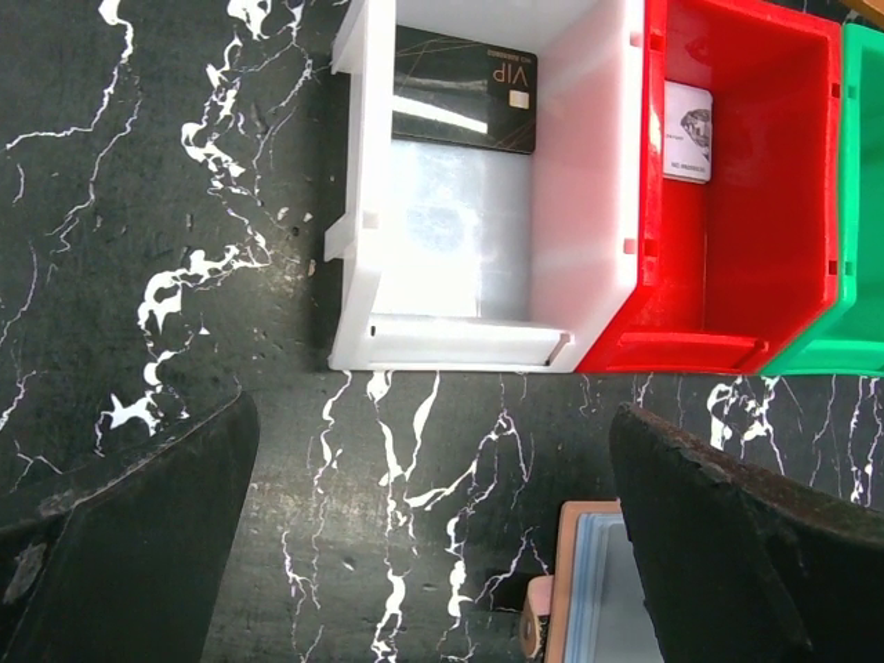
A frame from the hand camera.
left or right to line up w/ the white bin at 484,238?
Right
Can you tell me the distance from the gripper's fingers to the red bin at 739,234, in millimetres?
Approximately 269 mm
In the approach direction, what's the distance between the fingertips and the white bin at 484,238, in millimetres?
Approximately 157 mm
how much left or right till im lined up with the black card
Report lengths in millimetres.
Right: 17 mm
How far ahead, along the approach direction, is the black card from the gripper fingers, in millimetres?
Approximately 213 mm
